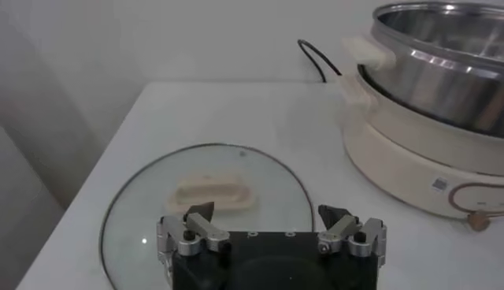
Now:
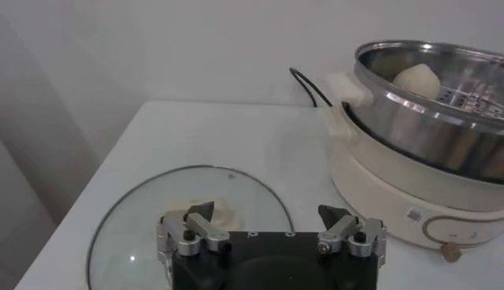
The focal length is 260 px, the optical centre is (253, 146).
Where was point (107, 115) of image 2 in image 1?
[109, 99]
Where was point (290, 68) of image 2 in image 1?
[299, 40]
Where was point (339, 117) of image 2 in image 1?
[356, 85]
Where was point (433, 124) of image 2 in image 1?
[464, 80]
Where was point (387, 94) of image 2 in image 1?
[412, 52]
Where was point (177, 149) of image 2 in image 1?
[184, 128]
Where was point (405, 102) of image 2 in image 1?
[432, 59]
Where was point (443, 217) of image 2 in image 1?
[472, 185]
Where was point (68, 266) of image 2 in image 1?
[80, 248]
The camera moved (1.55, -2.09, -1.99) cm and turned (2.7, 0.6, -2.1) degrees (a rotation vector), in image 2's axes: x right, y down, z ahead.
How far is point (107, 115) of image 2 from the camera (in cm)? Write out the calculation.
Match in image 1: (109, 99)
Lens distortion: small
Corrected for the turn = (109, 99) rotated by (-2.7, -0.6, 2.1) degrees = (108, 106)
Shift in y = 106 − 115 = -9 px, too small to triangulate
Estimated depth ≈ 69.9 cm
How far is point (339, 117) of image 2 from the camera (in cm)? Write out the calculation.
Match in image 1: (356, 85)
Lens distortion: small
Corrected for the turn = (356, 85) rotated by (-2.7, -0.6, 2.1) degrees = (354, 102)
Shift in x = 354 − 339 = 15 px
Pixels from centre = 354 − 253 = 101 px
Depth = (focal length × move right − pixels from centre × move ahead) ÷ shift = (260 × 1.55 − 101 × (-1.99)) ÷ 15 = (403 − (-200.99)) ÷ 15 = 603.99 ÷ 15 = 40.3 cm
